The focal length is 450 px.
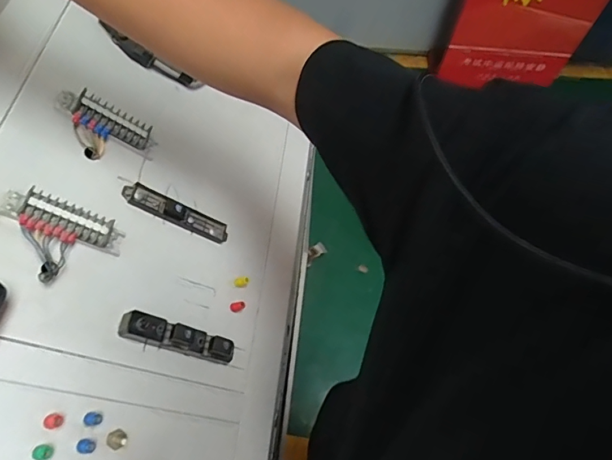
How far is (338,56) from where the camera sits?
34.7 cm

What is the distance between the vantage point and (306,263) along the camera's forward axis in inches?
68.36

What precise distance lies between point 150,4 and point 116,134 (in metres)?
0.233

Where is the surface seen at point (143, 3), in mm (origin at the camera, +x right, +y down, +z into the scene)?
(-124, -173, 344)

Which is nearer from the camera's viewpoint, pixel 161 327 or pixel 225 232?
pixel 161 327

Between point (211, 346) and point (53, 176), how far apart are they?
0.853 ft

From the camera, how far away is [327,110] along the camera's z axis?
13.73 inches

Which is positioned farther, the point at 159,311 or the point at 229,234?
the point at 229,234

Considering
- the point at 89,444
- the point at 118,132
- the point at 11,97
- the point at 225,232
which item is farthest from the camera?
the point at 225,232

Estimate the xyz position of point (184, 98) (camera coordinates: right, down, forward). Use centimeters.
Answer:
(-16.4, -17.6, 60.4)

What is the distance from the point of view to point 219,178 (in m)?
0.657

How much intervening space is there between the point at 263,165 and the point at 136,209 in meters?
0.226

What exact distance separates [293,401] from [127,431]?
3.770 ft

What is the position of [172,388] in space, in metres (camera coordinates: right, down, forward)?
(-0.153, 0.182, 0.515)

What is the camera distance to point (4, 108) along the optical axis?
0.474 meters

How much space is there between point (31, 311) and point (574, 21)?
237.9 cm

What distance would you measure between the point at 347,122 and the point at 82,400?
37.5cm

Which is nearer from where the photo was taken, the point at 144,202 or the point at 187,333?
the point at 187,333

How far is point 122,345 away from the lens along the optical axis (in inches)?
19.38

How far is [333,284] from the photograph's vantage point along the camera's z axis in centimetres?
175.7

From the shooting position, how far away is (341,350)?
5.510ft

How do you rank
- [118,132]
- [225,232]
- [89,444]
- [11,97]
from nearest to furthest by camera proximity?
[89,444] → [11,97] → [118,132] → [225,232]

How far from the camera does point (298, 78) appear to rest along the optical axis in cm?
35.9
